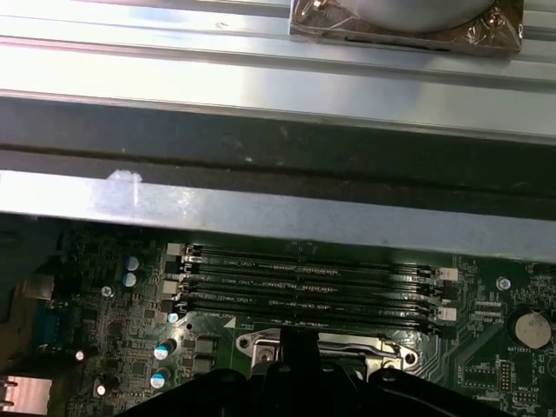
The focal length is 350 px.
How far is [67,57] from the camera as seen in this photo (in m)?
0.24

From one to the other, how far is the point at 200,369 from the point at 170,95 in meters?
0.18

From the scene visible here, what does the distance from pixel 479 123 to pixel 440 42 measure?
6.2 centimetres

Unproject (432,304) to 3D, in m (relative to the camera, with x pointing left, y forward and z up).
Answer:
(-0.086, 0.188, -0.050)

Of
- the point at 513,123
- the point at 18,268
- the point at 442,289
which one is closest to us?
the point at 18,268

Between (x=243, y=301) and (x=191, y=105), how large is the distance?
0.14 meters

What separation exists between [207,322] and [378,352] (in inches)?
3.83

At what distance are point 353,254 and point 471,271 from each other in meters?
0.07

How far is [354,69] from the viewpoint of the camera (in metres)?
0.24

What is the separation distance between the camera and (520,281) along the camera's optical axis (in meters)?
0.20

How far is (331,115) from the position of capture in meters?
0.24

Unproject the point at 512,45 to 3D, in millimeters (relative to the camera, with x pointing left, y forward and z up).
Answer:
(-160, 231, 113)

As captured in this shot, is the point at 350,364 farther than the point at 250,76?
No

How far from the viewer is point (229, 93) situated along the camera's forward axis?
238 millimetres

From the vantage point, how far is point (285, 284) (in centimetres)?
19.8

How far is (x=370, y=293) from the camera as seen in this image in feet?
0.64

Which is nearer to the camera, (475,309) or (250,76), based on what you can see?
(475,309)

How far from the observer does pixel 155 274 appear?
0.20 m

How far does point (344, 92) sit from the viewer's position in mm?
238

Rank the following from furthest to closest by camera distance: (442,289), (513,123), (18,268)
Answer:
(513,123)
(442,289)
(18,268)

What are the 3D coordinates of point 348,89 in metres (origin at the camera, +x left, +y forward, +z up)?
(-0.050, 0.238, 0.085)

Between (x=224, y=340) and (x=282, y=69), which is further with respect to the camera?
(x=282, y=69)

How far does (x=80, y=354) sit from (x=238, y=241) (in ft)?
0.34
